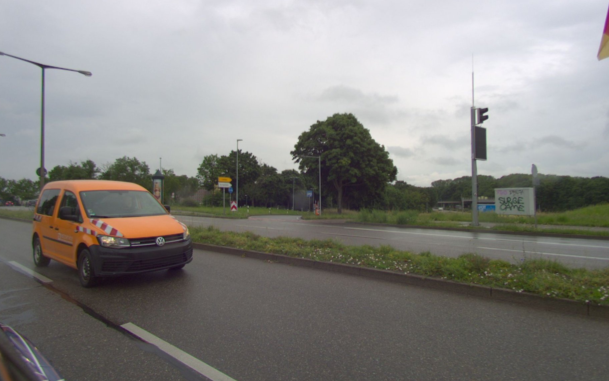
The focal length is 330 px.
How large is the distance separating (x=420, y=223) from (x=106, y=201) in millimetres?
16430

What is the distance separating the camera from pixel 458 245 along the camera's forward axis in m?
10.1

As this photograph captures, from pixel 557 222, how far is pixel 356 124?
1037 inches

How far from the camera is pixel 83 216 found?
6.54 meters

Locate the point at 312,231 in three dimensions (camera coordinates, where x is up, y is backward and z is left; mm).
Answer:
(-1769, -14616, -361)

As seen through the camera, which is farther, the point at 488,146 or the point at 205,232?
the point at 488,146

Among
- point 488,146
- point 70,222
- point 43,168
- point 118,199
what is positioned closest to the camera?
point 70,222

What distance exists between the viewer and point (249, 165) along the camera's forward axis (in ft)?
259

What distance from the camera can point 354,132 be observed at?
37.3 metres

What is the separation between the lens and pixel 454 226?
58.7ft

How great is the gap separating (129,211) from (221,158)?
2740 inches

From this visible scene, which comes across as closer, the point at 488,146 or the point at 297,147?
the point at 488,146

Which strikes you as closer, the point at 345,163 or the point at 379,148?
the point at 345,163

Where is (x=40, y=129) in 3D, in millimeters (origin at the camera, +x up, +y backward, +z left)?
(3890, -21344, 17443)

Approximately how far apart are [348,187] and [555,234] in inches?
1374

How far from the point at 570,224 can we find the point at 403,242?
12644 mm

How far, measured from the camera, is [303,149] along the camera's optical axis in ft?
133

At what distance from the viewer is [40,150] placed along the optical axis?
21.3 metres

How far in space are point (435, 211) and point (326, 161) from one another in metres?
13.0

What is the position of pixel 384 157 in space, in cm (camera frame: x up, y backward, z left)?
(367, -3821, -919)

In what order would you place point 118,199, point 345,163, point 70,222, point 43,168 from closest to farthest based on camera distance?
point 70,222 → point 118,199 → point 43,168 → point 345,163

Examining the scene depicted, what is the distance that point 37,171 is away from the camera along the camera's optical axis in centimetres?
2127

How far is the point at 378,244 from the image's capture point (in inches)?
405
